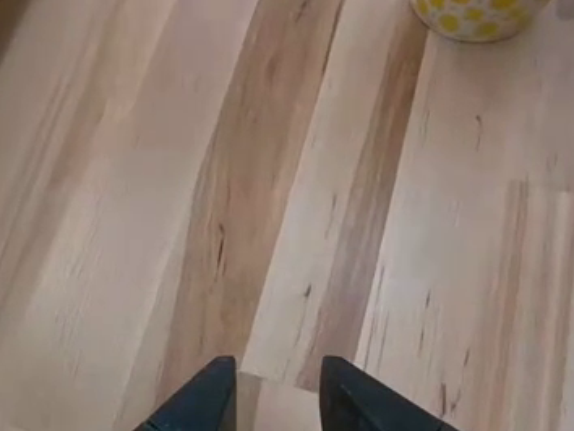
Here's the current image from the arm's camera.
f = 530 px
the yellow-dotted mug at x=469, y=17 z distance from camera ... 0.231 m
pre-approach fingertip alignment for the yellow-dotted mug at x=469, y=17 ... 0.092 m to the right and 0.091 m up
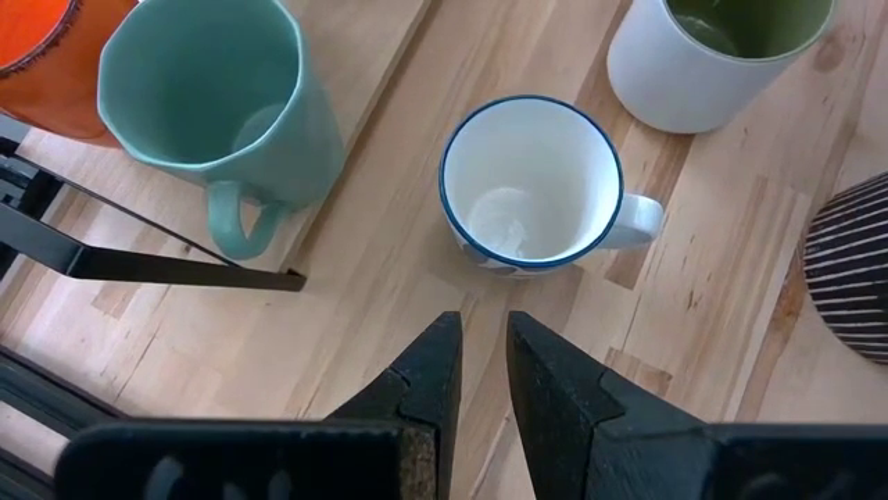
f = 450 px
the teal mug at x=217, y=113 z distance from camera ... 0.248 m
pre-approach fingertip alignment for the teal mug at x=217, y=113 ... 0.138 m to the left and 0.044 m up
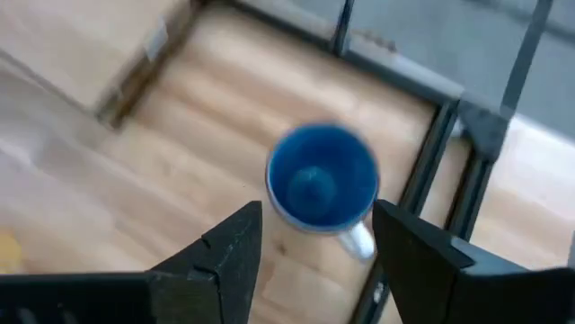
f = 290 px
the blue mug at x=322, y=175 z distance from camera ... 0.313 m
